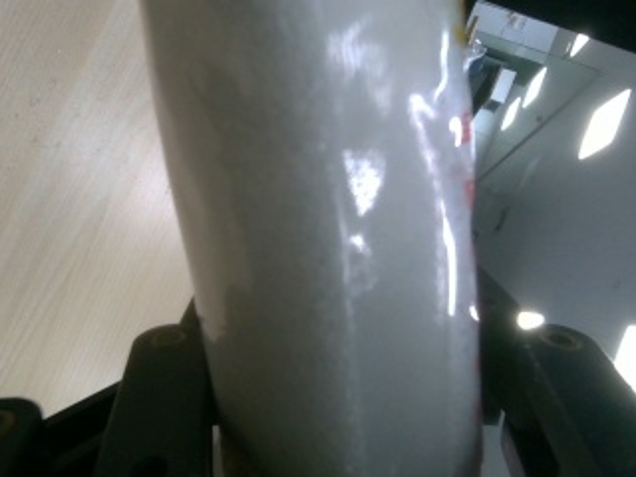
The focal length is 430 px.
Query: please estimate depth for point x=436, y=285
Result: 6.3 centimeters.
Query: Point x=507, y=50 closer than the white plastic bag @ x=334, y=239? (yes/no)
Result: No.
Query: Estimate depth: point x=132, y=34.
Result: 22.7 centimeters.
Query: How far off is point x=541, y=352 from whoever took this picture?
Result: 7.0 centimeters.
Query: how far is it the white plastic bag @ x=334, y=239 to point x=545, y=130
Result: 376.6 centimeters.
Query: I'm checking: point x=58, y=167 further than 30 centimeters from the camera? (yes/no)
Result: No.
